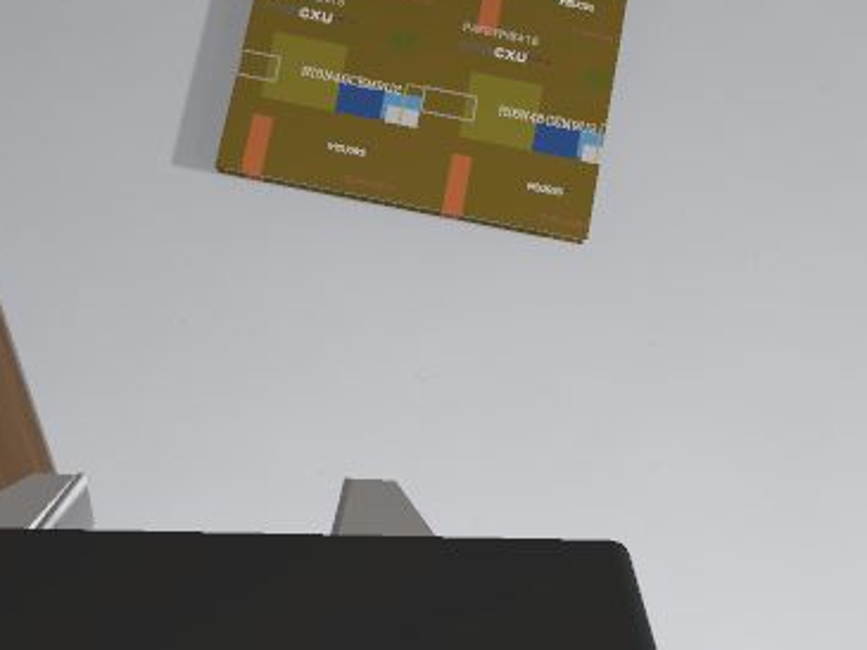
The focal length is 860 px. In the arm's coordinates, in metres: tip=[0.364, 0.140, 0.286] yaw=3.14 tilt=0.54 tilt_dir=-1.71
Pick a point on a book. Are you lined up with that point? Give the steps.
Book: pixel (483, 22)
Where the gripper would land: (326, 475)
Offset right in the image ≈ 0.066 m
Offset up in the image ≈ 0.203 m
Image right, in the arm's axes = (cos(yaw), sin(yaw)) = (cos(3.14), sin(3.14)) = (-1.000, 0.002)
Image up, in the arm's axes = (-sin(yaw), cos(yaw)) = (-0.002, -1.000)
Move = offset right · image right + offset up · image up = 0.066 · (-1.000, 0.002) + 0.203 · (-0.002, -1.000) = (-0.066, -0.203) m
Goal = tip + move = (0.364, 0.140) + (-0.066, -0.203) = (0.298, -0.063) m
Length of the move = √((-0.066)² + (-0.203)²) = 0.213 m
Lined up (within 0.02 m)? 0.213 ≥ 0.02, so no
